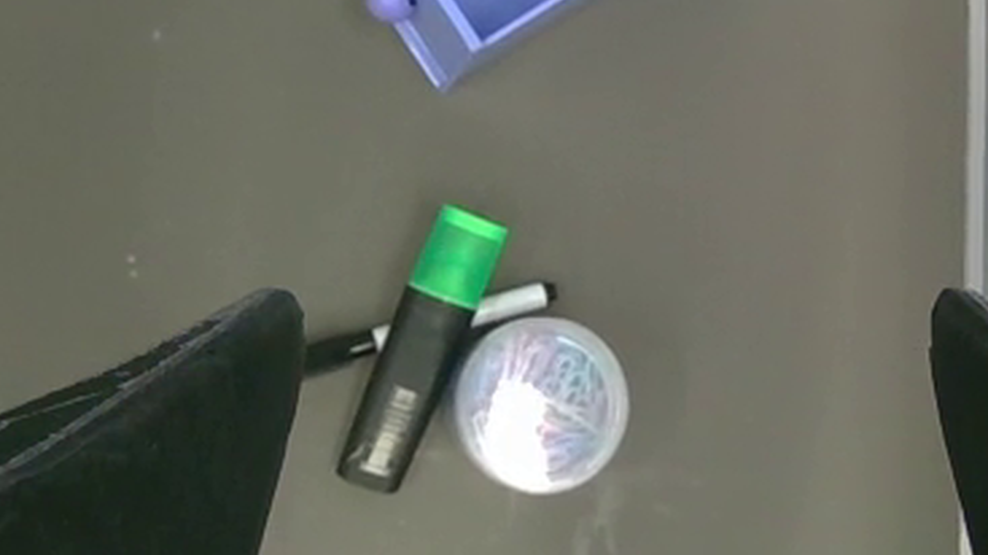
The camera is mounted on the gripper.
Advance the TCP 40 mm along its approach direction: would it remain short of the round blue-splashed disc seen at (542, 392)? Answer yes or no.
yes
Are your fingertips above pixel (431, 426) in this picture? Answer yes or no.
Yes.
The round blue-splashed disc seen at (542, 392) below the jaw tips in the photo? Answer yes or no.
Yes.
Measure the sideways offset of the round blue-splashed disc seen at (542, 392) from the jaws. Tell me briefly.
29 mm left.
